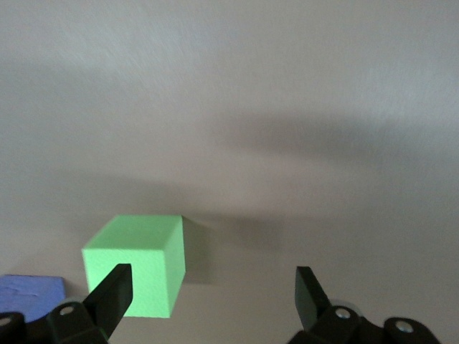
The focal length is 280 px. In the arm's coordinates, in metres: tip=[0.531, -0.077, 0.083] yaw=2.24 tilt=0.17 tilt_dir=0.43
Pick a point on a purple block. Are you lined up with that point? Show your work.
Purple block: at (31, 295)
Spot straight below the gripper: (224, 218)
Error right in the image ≈ -0.179 m
Error up in the image ≈ -0.066 m
Image right, in the arm's axes = (cos(yaw), sin(yaw)) = (cos(2.24), sin(2.24)) = (-0.620, 0.784)
Image up, in the arm's axes = (-sin(yaw), cos(yaw)) = (-0.784, -0.620)
Move = error right × image right + error up × image up = -0.179 × (-0.620, 0.784) + (-0.066) × (-0.784, -0.620) = (0.163, -0.099) m
Target = tip + move = (0.531, -0.077) + (0.163, -0.099) = (0.694, -0.176) m
Length of the move = √(0.163² + (-0.099)²) = 0.191 m
Lined up (within 0.02 m)? 0.191 ≥ 0.02, so no
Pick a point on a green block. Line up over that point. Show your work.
Green block: at (147, 243)
Spot straight below the gripper: (224, 218)
Error right in the image ≈ -0.054 m
Error up in the image ≈ 0.002 m
Image right, in the arm's axes = (cos(yaw), sin(yaw)) = (cos(2.24), sin(2.24)) = (-0.620, 0.784)
Image up, in the arm's axes = (-sin(yaw), cos(yaw)) = (-0.784, -0.620)
Move = error right × image right + error up × image up = -0.054 × (-0.620, 0.784) + 0.002 × (-0.784, -0.620) = (0.032, -0.044) m
Target = tip + move = (0.531, -0.077) + (0.032, -0.044) = (0.563, -0.121) m
Length of the move = √(0.032² + (-0.044)²) = 0.054 m
Already lined up (within 0.02 m)? 0.054 ≥ 0.02, so no
